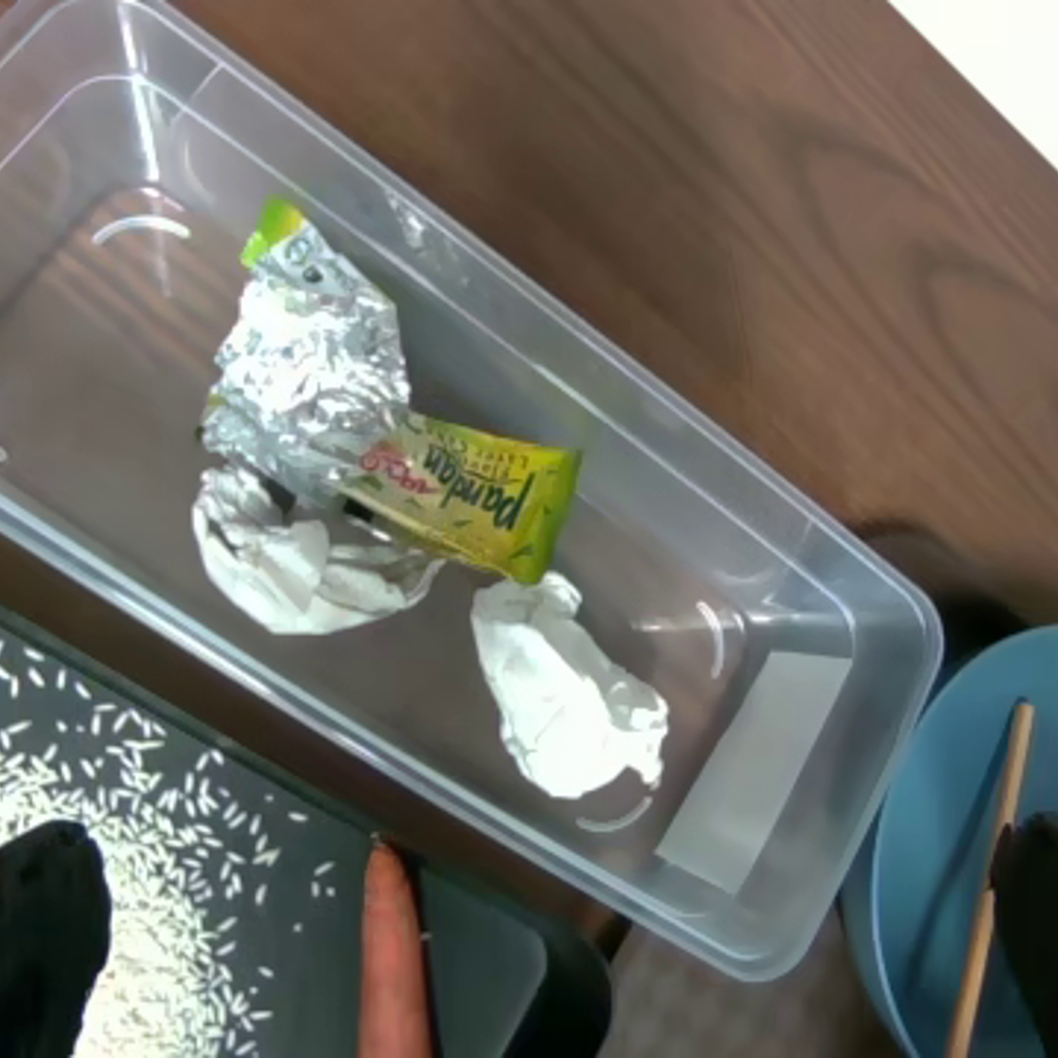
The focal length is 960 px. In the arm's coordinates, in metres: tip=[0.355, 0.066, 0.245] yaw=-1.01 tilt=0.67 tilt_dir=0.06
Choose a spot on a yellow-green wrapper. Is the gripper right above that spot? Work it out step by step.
Yellow-green wrapper: pixel (451, 486)
Where the gripper would land: (287, 714)
Gap right in the image: about 0.050 m
Gap up in the image: about 0.075 m
Image right, in the arm's axes = (cos(yaw), sin(yaw)) = (cos(-1.01), sin(-1.01)) = (0.532, -0.847)
Image up, in the arm's axes = (-sin(yaw), cos(yaw)) = (0.847, 0.532)
Move = gap right * image right + gap up * image up = 0.050 * (0.532, -0.847) + 0.075 * (0.847, 0.532) = (0.090, -0.002) m
New position = tip + move = (0.355, 0.066) + (0.090, -0.002) = (0.445, 0.064) m
Distance to move = sqrt(0.090^2 + (-0.002)^2) = 0.090 m
Lined up (within 0.02 m)? 0.090 >= 0.02, so no
